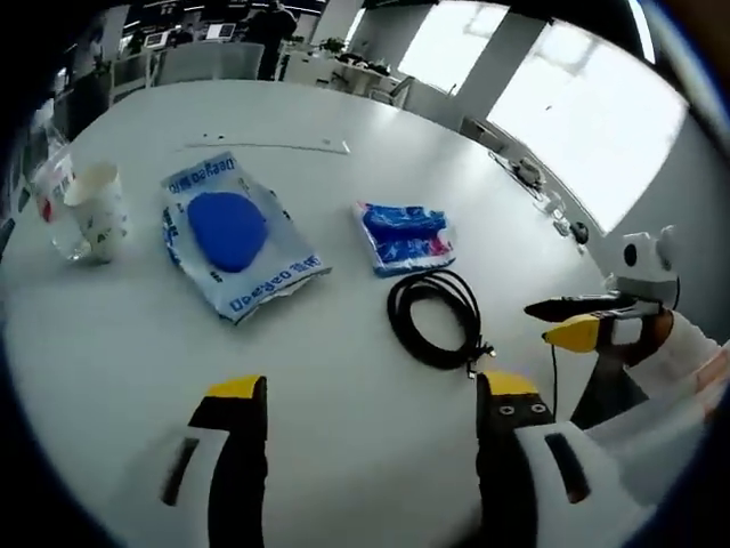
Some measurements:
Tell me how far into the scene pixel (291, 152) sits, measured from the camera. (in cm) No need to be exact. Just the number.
34
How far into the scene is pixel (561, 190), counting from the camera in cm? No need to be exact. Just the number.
154
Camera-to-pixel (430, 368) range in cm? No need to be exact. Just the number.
21
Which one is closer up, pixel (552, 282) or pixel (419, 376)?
pixel (419, 376)
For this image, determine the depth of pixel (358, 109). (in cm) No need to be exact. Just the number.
65
